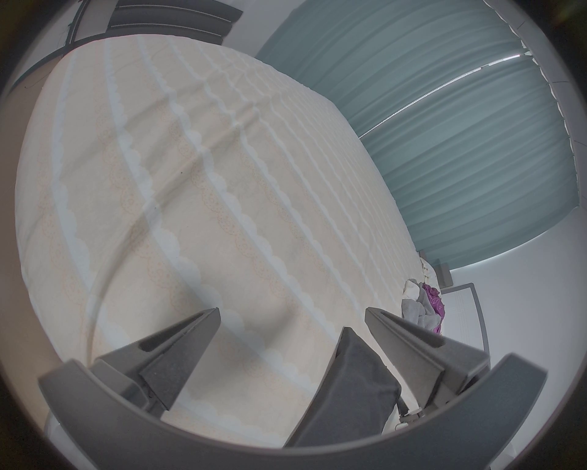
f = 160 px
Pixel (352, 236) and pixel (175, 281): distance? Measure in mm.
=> About 317 millimetres.
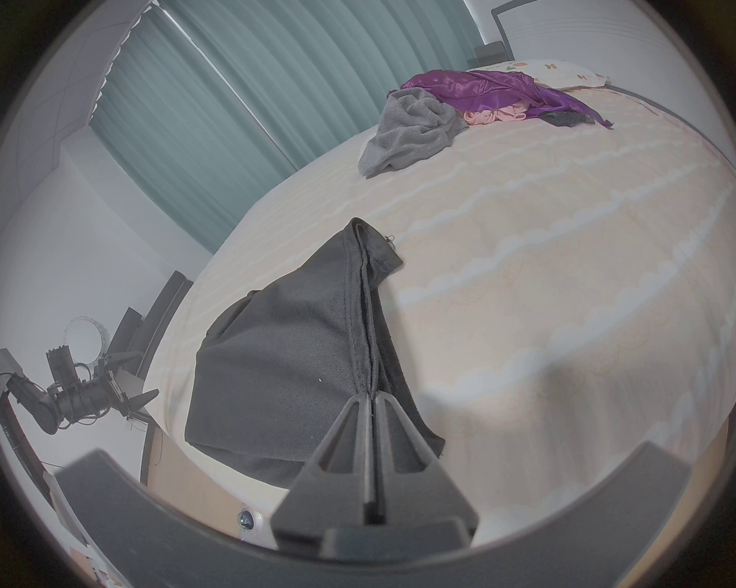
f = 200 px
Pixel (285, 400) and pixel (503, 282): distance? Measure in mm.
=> About 172 millimetres.
